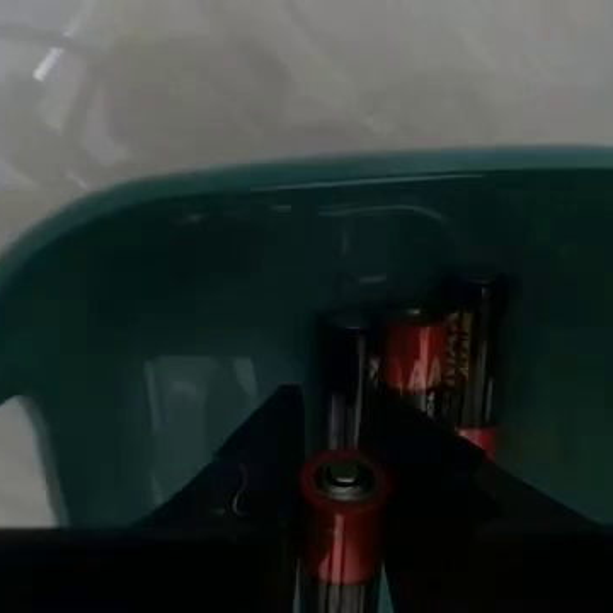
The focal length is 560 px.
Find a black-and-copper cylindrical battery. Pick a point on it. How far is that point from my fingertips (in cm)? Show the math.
Where the fingertips would meet: at (336, 403), depth ~ 10.9 cm
Black-and-copper cylindrical battery: at (343, 482), depth ~ 7.8 cm
Ahead = object depth - fingertip depth = 7.8 - 10.9 = -3.1 cm
Right of the fingertips ~ -0.2 cm
Down from the fingertips ~ 0.6 cm
Total distance = sqrt(ahead**2 + right**2 + down**2) = sqrt((-3.1)**2 + (-0.2)**2 + 0.6**2) = 3.2 cm
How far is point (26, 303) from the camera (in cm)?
11.2
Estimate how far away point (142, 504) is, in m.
0.14
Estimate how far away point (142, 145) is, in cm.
11.5
